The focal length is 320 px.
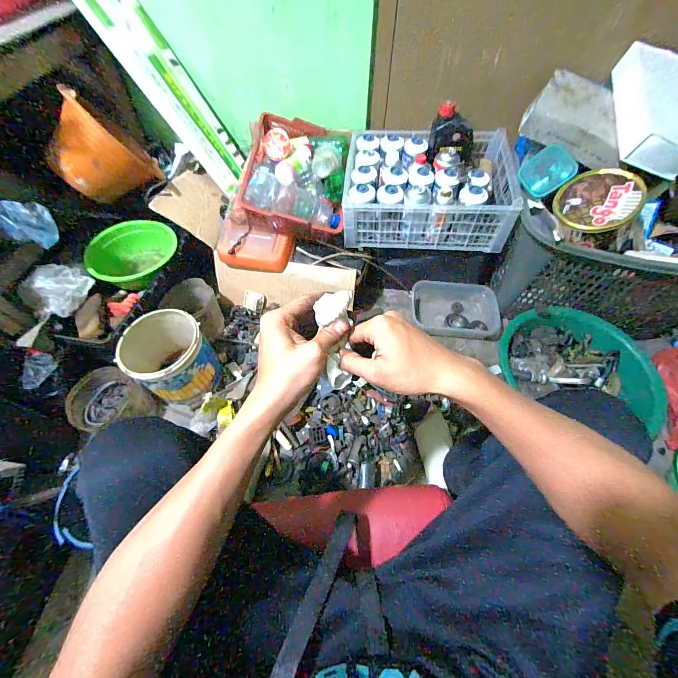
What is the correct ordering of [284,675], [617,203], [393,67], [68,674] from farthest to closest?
[393,67] → [617,203] → [284,675] → [68,674]

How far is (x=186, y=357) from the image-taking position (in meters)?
0.73

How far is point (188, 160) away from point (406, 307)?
77.7 cm

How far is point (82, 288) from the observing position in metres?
0.76

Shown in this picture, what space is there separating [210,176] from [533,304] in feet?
3.19

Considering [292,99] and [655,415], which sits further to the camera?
[292,99]

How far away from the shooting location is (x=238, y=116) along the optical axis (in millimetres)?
968

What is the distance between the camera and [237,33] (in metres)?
0.83

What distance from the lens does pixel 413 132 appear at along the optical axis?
889 mm

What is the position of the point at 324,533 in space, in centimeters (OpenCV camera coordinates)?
(-2.2, 28.4, 47.0)

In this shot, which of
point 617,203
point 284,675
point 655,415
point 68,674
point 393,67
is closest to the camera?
point 68,674

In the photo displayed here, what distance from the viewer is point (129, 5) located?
0.76 meters

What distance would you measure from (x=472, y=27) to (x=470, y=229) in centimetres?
45.9

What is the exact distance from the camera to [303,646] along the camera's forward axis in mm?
332

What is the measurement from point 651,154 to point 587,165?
0.10 m

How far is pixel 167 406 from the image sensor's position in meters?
0.84

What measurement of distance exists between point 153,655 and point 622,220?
917 mm

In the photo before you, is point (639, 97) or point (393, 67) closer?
point (639, 97)

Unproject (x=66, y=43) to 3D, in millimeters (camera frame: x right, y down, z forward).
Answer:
(-635, -689, 750)

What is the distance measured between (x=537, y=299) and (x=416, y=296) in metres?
0.32

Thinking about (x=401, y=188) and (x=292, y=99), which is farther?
(x=292, y=99)

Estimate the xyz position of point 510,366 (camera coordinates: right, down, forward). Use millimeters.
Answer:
(421, 68, 789)

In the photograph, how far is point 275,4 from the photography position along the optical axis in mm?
769
